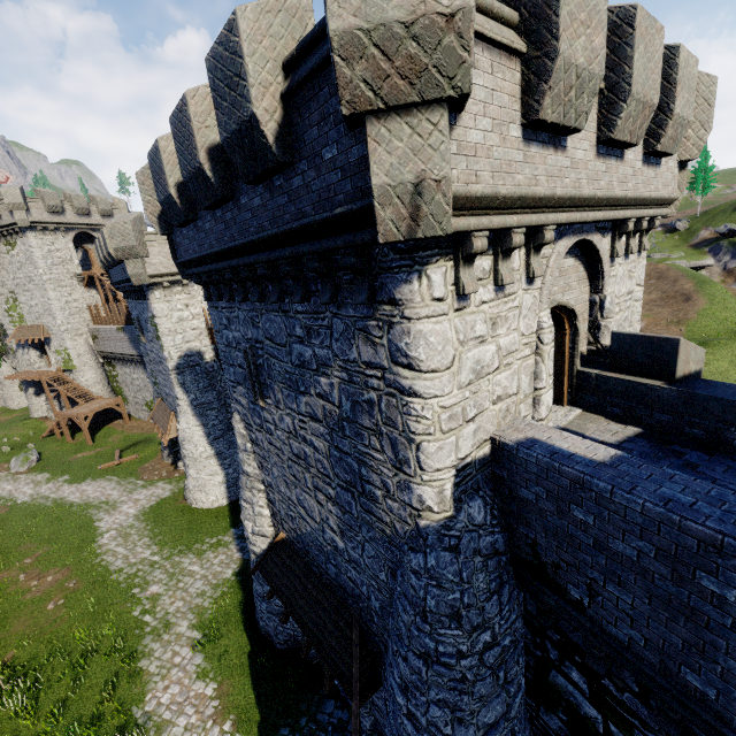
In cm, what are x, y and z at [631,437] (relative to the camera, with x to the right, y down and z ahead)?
(560, 148, 781)

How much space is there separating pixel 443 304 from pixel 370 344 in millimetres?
1384

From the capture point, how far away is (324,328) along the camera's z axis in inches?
276

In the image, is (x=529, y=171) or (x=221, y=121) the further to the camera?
(x=221, y=121)

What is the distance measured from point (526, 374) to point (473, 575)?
12.2ft

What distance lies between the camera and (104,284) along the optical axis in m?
36.7

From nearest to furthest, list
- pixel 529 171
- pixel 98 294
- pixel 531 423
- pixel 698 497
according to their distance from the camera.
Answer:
pixel 698 497 < pixel 529 171 < pixel 531 423 < pixel 98 294

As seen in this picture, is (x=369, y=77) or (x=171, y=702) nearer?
(x=369, y=77)

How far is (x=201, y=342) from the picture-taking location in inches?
871

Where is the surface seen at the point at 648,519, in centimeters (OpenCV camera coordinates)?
(346, 187, 455)

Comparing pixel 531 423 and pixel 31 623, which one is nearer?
pixel 531 423

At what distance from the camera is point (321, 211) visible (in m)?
5.30

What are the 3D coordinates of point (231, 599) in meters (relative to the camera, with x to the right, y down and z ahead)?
(-6.09, 10.36, 16.45)

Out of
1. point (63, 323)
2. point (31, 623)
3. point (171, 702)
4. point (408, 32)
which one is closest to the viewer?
point (408, 32)

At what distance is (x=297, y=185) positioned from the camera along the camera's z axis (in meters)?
5.59

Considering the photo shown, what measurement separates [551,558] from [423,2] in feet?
24.5

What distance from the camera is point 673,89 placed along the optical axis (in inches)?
291

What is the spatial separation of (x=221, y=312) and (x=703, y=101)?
13985 millimetres

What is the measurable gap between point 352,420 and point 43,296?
1729 inches

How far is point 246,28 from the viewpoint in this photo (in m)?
4.80

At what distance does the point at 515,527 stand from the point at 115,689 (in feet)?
53.1

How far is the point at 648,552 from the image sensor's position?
15.3ft

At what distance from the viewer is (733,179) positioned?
75188 mm
